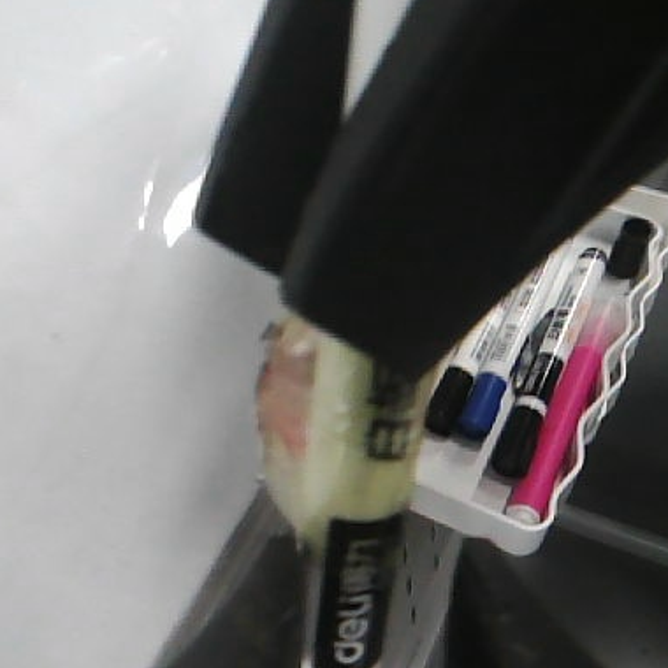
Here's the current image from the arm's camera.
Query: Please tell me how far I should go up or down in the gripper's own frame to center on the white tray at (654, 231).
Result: down 4.1 centimetres
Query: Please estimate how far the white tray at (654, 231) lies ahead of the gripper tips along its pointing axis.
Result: 40.8 centimetres
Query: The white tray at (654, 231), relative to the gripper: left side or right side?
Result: right
